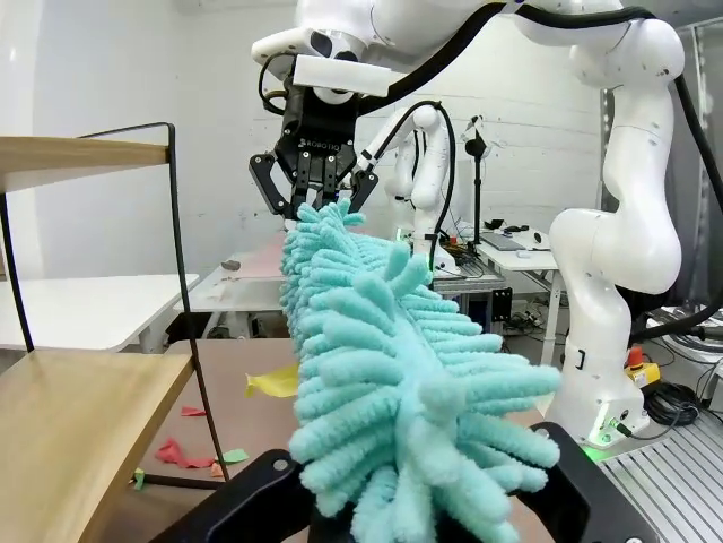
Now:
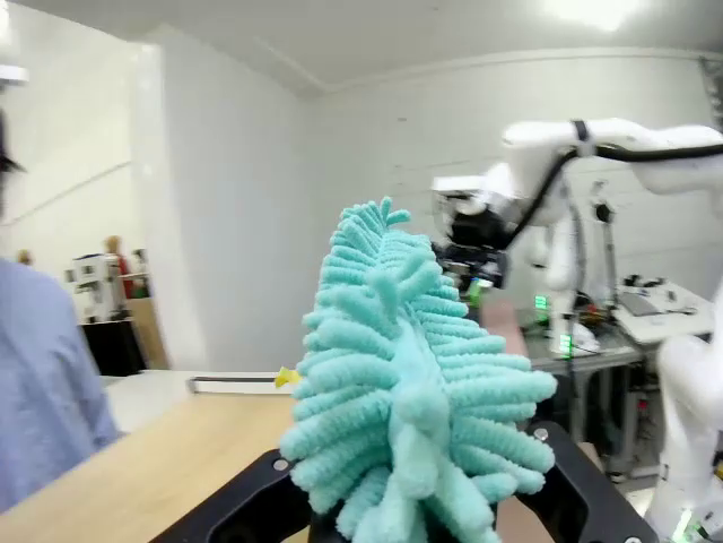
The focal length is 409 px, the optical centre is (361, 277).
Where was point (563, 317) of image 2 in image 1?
[425, 237]
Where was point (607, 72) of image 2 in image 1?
[494, 31]
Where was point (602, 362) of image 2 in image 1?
[464, 288]
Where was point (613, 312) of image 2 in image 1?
[476, 246]
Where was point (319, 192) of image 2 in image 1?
[178, 109]
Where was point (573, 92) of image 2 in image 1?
hidden
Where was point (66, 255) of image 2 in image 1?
out of view
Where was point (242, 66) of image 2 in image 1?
out of view
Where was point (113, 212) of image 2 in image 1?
out of view
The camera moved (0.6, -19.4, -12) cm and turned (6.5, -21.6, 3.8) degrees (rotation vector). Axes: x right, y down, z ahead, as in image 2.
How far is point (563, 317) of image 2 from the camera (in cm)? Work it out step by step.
In image 1: (425, 237)
Lens distortion: too large to triangulate
Estimated depth ≈ 164.7 cm
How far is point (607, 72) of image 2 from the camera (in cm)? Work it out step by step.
In image 1: (494, 31)
Lens distortion: too large to triangulate
Estimated depth ≈ 272.0 cm
